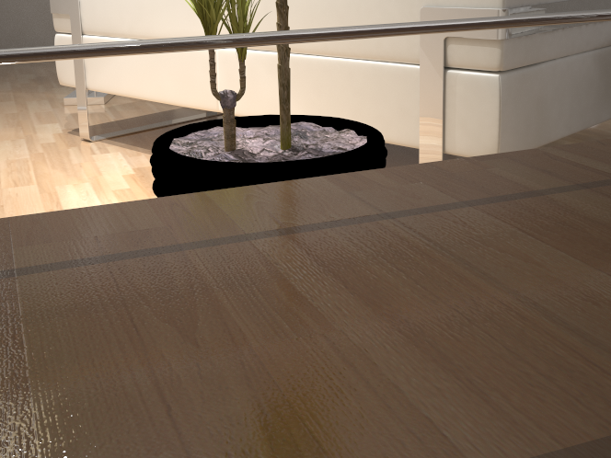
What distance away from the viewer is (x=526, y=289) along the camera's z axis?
1.42 feet

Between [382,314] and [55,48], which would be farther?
[55,48]

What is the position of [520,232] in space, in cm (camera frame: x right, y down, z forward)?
(13, 0, 52)

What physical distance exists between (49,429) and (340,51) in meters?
1.66

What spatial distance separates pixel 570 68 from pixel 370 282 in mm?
1556

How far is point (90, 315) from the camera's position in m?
0.41

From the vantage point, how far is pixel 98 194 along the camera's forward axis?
2.17 metres

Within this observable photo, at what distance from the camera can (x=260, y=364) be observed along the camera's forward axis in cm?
36

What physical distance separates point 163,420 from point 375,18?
5.20 ft

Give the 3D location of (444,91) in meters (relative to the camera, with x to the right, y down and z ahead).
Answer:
(0.30, -0.30, 1.72)

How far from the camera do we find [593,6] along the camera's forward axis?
1.85 metres

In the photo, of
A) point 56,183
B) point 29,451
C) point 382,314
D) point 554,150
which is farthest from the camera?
point 56,183

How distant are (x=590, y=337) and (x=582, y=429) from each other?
0.08 m

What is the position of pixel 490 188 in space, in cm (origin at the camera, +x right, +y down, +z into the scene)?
(14, -3, 61)

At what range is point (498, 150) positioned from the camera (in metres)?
1.68

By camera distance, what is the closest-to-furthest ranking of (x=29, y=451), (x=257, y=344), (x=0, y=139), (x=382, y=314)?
(x=29, y=451)
(x=257, y=344)
(x=382, y=314)
(x=0, y=139)

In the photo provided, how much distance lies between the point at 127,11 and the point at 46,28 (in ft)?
11.6

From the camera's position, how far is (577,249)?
486 mm

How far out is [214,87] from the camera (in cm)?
122

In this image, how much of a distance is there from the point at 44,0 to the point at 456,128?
4627mm

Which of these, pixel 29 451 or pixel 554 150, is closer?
pixel 29 451

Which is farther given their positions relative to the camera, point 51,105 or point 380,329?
point 51,105

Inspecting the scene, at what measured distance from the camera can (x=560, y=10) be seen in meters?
1.74
